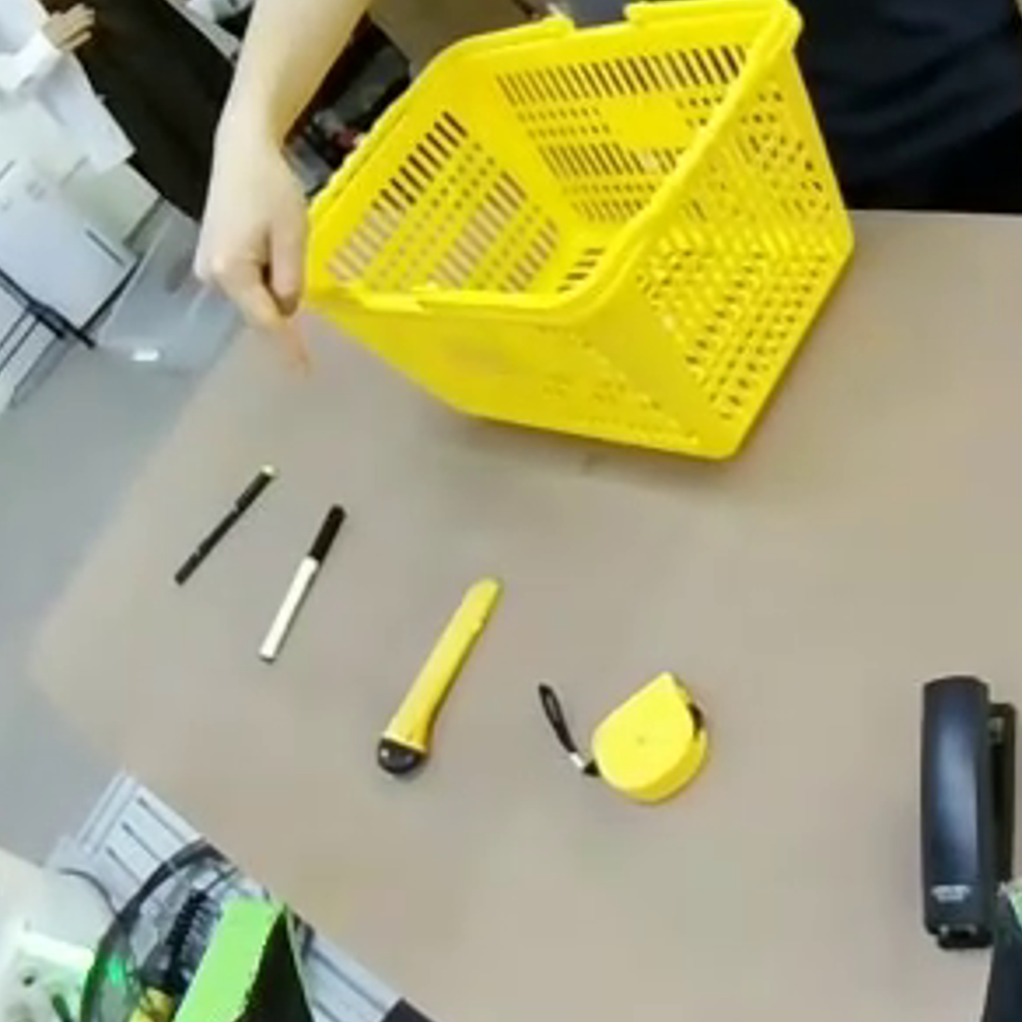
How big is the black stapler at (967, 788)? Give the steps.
Actual span ~ 11.9 cm
Edges: (967, 677), (967, 946)
Span in the image = 946 - 677 = 269 px
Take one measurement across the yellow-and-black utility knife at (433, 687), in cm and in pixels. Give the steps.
Actual span ~ 14.0 cm
Edges: (392, 770), (486, 582)
Span in the image = sqrt((486 - 392)**2 + (770 - 582)**2) = 210 px
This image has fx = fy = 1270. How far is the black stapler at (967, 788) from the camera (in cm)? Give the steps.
Distance = focal length * actual span / span in the image = 1270 * 11.9 / 269 = 56.2 cm
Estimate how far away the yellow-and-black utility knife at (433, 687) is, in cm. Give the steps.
Distance = focal length * actual span / span in the image = 1270 * 14.0 / 210 = 84.7 cm
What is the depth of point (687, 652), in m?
0.72
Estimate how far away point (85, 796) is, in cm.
260.4
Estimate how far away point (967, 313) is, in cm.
75.0
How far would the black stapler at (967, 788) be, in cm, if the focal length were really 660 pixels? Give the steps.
Distance = focal length * actual span / span in the image = 660 * 11.9 / 269 = 29.2 cm
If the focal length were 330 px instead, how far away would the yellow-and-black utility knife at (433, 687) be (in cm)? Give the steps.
Distance = focal length * actual span / span in the image = 330 * 14.0 / 210 = 22.0 cm
